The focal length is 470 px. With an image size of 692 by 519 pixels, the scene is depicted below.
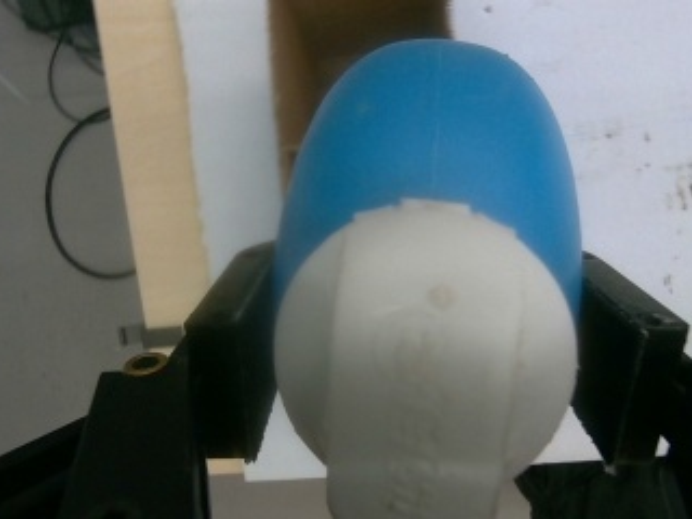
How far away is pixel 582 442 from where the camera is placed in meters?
0.422

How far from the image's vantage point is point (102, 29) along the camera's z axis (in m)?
0.451

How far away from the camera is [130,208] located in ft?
1.554

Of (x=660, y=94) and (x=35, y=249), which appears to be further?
(x=35, y=249)

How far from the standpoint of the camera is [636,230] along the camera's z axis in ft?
1.298

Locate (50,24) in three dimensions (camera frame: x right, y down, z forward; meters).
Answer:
(-0.692, -0.551, 1.124)

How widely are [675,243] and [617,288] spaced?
0.393 m

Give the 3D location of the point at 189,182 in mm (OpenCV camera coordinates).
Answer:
(-151, -74, 460)

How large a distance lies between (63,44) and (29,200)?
15.02 inches

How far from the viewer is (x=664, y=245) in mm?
394

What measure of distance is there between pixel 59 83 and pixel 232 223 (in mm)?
980

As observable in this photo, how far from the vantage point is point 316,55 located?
0.367 m

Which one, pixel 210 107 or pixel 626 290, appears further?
pixel 210 107

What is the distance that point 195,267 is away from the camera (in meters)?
0.470

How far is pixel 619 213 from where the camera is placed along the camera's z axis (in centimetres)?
39.6

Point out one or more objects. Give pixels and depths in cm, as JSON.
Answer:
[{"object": "blue bottle", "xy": [427, 171], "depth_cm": 7.2}, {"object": "white cap", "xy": [427, 366], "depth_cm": 5.7}]

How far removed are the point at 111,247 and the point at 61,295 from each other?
18.3cm

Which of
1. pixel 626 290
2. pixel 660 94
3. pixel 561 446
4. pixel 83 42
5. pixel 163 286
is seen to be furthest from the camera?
pixel 83 42
